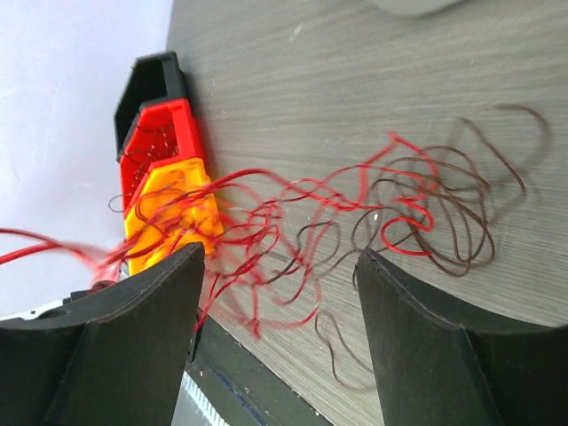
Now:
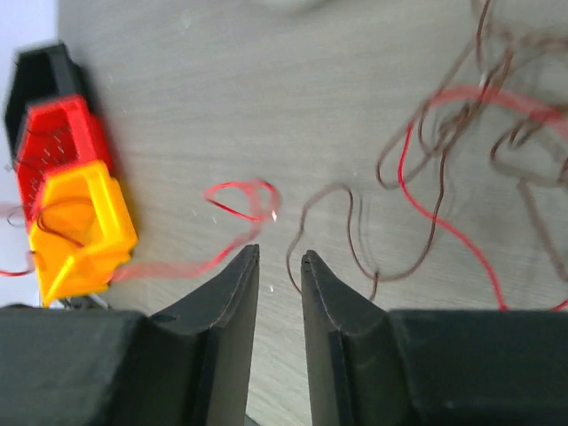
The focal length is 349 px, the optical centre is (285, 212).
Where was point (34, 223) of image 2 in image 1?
[131, 209]
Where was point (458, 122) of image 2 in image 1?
out of view
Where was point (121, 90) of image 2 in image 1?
[222, 93]
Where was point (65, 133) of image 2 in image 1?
[167, 131]
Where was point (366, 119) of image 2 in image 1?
[487, 120]
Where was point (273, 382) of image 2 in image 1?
[353, 386]
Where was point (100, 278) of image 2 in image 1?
hidden
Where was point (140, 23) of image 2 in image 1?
[248, 33]
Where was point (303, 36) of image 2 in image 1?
[419, 39]
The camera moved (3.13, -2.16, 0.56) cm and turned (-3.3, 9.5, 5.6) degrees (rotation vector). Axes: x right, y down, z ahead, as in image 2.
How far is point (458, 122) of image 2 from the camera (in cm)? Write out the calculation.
Same point in image 1: out of view, so can't triangulate
Estimated depth: about 19.7 cm
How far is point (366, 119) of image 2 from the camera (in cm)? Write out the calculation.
Same point in image 1: (487, 120)
Lens distortion: small
Without the rotation = (487, 120) rotated by (3.3, -9.5, -5.6) degrees = (409, 90)
Disparity in x = 409 - 366 = 43 px
Pixels from centre = 409 - 285 = 124 px
Depth = (focal length * move right - pixels from centre * move ahead) / disparity = (349 * 3.13 - 124 * 0.56) / 43 = (1092.37 - 69.44) / 43 = 1022.93 / 43 = 23.8 cm
